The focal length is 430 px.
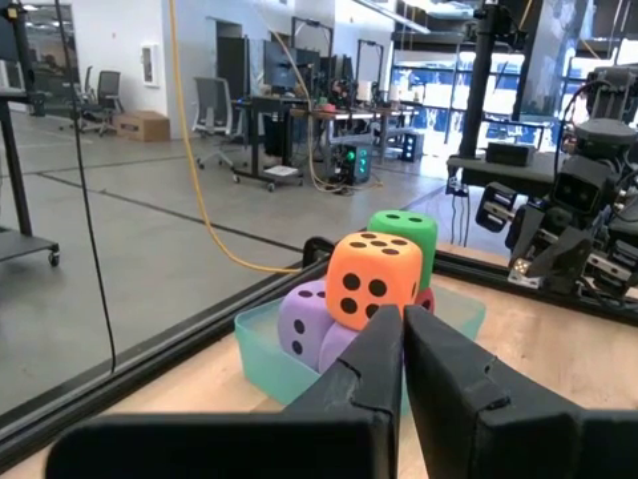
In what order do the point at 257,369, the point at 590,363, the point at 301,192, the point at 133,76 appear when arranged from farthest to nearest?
the point at 133,76 → the point at 301,192 → the point at 590,363 → the point at 257,369

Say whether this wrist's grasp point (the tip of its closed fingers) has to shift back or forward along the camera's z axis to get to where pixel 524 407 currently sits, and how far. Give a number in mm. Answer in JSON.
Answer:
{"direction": "back", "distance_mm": 52}

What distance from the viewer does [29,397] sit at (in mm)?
1596

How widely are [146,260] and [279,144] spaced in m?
2.59

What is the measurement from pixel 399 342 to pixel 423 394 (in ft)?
0.04

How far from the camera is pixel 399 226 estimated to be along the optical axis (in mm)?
472

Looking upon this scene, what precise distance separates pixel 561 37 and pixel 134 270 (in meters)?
2.39

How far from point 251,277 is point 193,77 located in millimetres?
3788

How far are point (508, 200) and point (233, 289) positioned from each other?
2.11m

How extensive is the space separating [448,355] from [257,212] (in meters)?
3.77

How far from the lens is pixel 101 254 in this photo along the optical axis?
2780mm

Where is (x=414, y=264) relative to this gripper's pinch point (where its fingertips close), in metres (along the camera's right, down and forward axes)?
(0.071, 0.003, 0.296)

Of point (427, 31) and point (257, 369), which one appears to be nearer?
point (257, 369)

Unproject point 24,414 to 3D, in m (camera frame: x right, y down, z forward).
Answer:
(-0.978, 0.585, 1.520)

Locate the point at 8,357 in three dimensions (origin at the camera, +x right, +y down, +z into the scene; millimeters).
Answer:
(-1219, 466, 1805)

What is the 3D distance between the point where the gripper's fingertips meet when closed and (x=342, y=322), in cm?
31.8

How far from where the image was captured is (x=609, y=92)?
569mm

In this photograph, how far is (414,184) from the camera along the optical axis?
501.1 centimetres

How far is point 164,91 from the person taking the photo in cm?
605.5

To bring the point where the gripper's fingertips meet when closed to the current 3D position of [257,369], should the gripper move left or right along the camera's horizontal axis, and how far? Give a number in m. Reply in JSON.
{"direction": "left", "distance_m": 0.083}

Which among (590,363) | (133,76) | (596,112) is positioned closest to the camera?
(590,363)

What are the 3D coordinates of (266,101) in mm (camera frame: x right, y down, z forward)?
(-520, -1400, 4461)

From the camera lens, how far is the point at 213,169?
5.20m

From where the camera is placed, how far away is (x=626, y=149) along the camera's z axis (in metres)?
0.45

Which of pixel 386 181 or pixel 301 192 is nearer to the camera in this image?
pixel 301 192

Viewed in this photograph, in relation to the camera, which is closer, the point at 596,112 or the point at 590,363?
the point at 590,363

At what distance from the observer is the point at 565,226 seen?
44.6 centimetres
